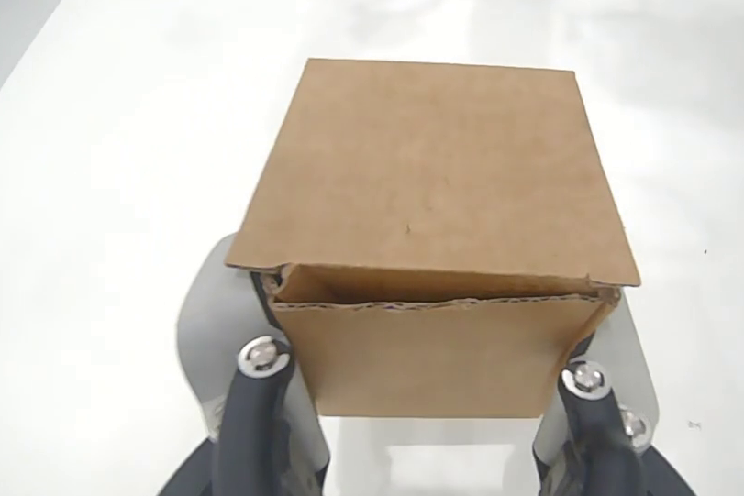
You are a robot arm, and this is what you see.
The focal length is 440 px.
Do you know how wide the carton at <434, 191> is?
8.2cm
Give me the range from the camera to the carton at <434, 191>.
10.0cm
